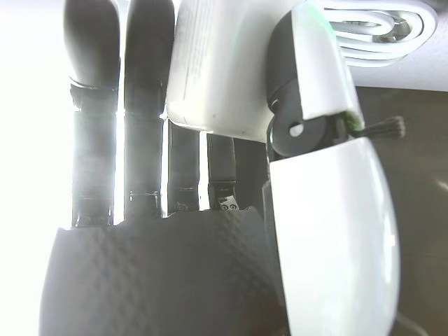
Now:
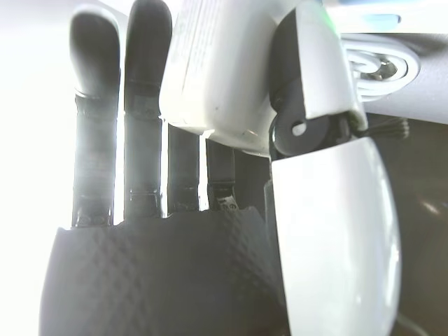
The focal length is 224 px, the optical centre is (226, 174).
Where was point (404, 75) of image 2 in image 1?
[420, 33]
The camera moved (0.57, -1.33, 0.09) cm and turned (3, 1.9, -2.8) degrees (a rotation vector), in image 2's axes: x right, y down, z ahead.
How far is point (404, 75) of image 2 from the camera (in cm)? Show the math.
In image 1: (420, 33)
Lens distortion: too large to triangulate
Estimated depth ≈ 18.1 cm
